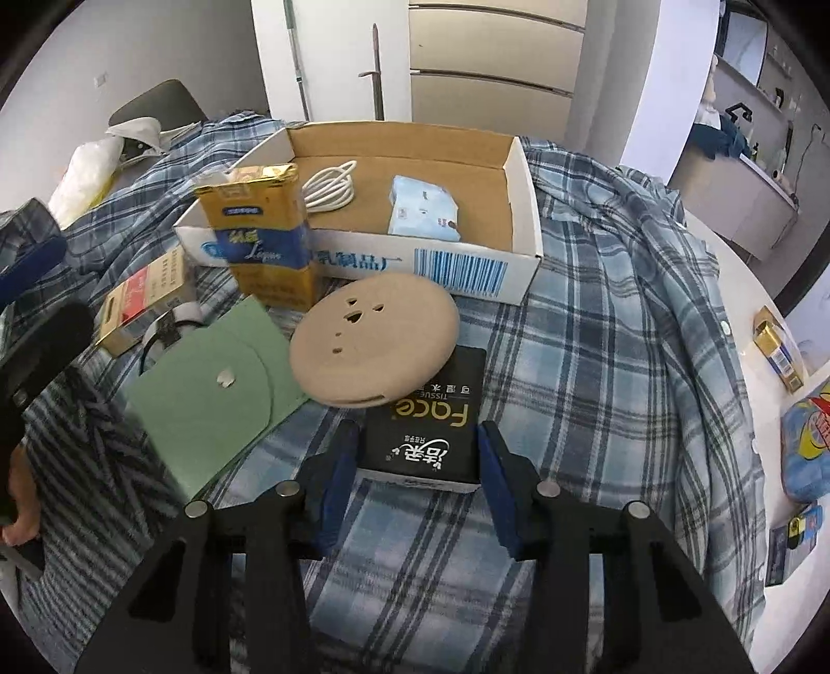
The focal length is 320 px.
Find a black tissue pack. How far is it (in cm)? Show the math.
Location: (426, 431)
Endpoints: (365, 413), (479, 420)
Size in the image = √((479 - 365)² + (420 - 413)²) = 114 px
True size ≈ 4.3 cm
Distance from the camera = focal length · true size / size in the image = 320 · 4.3 / 114 = 12.1 cm
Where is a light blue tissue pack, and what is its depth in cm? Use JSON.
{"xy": [423, 208], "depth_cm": 18.1}
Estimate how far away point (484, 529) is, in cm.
11.7
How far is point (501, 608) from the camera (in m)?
0.097
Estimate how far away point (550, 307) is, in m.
0.182
